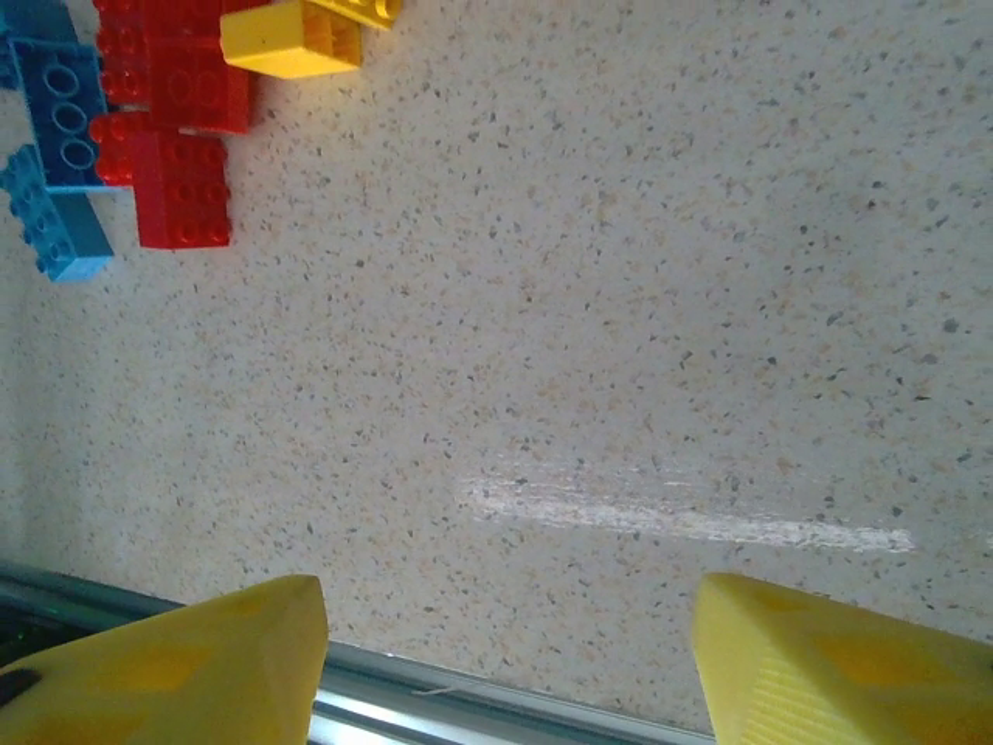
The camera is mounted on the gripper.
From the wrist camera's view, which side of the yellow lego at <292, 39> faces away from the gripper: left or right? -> Left.
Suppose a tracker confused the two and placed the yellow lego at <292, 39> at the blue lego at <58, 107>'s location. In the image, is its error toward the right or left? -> Left.
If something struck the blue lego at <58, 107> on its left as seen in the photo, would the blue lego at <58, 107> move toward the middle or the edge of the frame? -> The middle.
